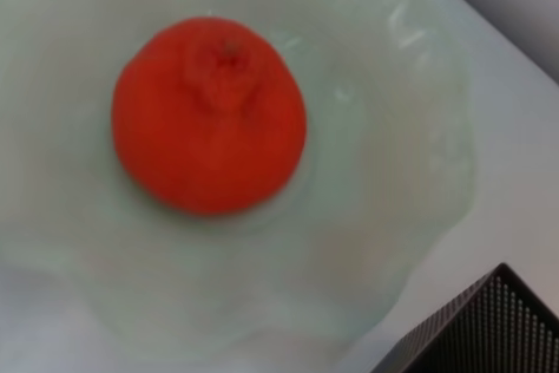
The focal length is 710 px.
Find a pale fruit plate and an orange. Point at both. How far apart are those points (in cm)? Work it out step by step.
Pale fruit plate: pixel (419, 137), depth ≈ 35.1 cm
Orange: pixel (208, 113), depth ≈ 28.1 cm
Gap in the image plane ≈ 8.9 cm
Depth gap = 35.1 − 28.1 = 7.0 cm
Total distance = √(gap in the image plane² + depth gap²) = √(8.9² + 7.0²) = 11.3 cm
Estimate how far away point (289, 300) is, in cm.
31.4
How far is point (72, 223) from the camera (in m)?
0.301
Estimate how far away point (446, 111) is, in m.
0.354
